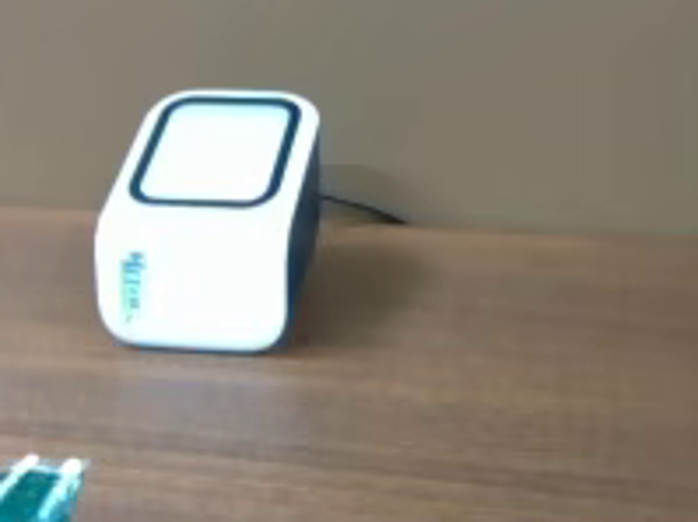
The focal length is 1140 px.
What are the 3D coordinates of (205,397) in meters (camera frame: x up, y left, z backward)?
(-0.059, 0.061, -0.496)

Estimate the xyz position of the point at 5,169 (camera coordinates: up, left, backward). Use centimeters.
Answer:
(5.5, 20.6, -69.7)

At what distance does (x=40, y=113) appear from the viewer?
67.5 centimetres

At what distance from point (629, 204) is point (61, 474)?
14.03 inches

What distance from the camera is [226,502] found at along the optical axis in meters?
0.428

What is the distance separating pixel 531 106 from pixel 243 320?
20.3cm

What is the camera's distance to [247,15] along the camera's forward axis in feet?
2.036

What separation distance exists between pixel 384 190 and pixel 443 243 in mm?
48

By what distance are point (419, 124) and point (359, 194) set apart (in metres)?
0.056

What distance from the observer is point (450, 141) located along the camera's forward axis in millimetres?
626

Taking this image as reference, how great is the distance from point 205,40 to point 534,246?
214 millimetres

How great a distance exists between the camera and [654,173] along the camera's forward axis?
608 mm

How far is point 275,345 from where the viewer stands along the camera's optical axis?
532 millimetres

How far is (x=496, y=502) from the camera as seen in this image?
42.0cm

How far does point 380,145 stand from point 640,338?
7.48 inches

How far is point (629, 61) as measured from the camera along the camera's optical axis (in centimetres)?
58.5

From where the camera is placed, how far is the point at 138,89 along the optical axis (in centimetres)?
65.4

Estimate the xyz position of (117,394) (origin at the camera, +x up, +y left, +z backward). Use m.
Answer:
(-0.058, 0.100, -0.502)
